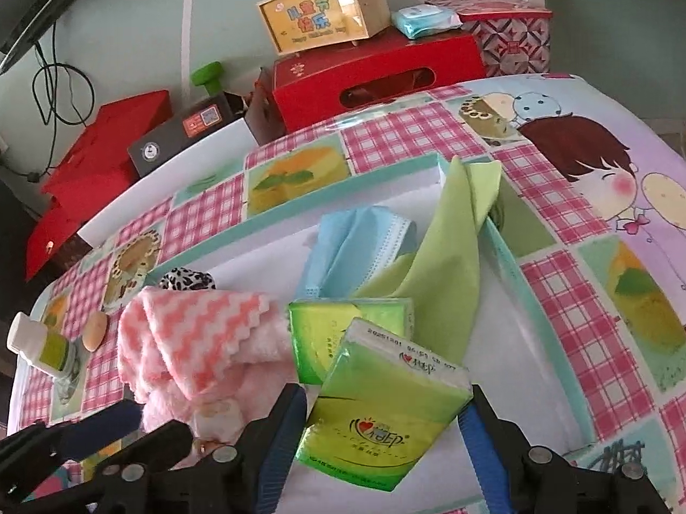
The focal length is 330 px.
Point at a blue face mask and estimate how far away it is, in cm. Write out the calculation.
Location: (362, 240)
Edge pixels: (299, 282), (396, 214)
Size in pixels = √((396 - 299)² + (282 - 214)²) = 118 px
Real size ≈ 7.9 cm
Depth = focal length × real size / size in pixels = 330 × 7.9 / 118 = 22.1 cm
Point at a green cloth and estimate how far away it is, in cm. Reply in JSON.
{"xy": [440, 276], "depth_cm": 18.5}
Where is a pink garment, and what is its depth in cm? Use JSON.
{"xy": [206, 359], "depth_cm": 17.2}
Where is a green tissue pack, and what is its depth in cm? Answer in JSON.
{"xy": [389, 395], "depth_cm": 10.5}
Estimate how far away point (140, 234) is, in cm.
36.2
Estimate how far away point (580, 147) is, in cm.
24.5
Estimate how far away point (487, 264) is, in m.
0.207
